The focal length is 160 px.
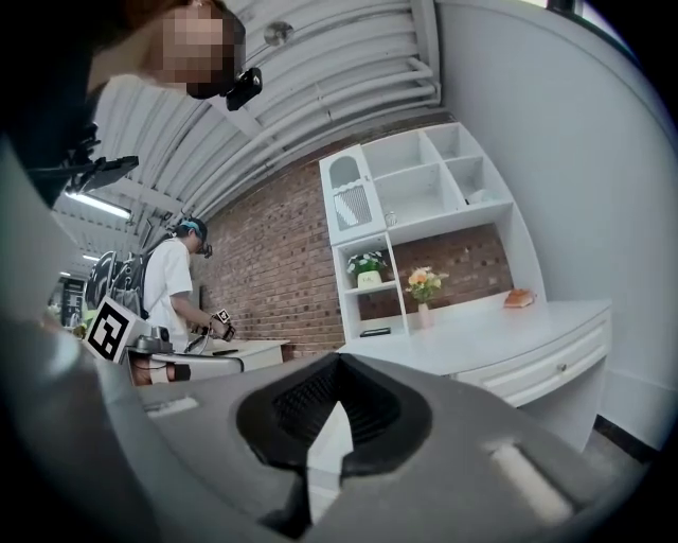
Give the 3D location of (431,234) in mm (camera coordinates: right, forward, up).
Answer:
(557, 877, 229)

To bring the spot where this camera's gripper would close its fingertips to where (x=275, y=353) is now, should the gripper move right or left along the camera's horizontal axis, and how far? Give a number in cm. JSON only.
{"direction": "left", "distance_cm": 44.3}

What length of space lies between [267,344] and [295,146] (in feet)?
6.13

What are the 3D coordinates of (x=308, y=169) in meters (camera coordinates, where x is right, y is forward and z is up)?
(-0.313, 1.457, 1.059)

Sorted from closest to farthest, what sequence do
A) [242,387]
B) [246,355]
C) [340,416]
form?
1. [242,387]
2. [340,416]
3. [246,355]

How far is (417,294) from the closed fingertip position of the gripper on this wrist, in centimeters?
71.6

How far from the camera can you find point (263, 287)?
55.14 inches

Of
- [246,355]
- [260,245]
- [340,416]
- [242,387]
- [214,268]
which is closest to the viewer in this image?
[242,387]

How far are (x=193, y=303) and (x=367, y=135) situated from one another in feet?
9.35

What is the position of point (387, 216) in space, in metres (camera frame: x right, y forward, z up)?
(0.270, 0.859, 0.317)

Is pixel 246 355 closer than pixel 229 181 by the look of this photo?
Yes

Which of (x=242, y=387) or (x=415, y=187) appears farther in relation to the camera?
(x=415, y=187)

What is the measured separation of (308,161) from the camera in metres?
1.49

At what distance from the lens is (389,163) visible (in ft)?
3.35

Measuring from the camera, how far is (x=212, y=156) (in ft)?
4.86

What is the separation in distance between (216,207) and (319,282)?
2.15 m

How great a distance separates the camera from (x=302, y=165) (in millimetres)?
1504

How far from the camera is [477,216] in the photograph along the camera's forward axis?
682mm

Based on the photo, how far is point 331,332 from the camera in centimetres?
110.6

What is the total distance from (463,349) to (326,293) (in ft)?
3.02

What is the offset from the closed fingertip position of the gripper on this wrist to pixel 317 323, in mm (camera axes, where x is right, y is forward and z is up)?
(-158, 1048, -328)

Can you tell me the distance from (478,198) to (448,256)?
15.21 inches

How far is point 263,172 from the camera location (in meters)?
1.66

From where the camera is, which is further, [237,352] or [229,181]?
[229,181]

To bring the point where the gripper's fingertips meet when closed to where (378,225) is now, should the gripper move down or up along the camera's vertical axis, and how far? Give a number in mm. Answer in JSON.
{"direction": "up", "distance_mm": 286}

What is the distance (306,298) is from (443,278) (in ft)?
3.19

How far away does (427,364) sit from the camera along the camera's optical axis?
0.35 metres
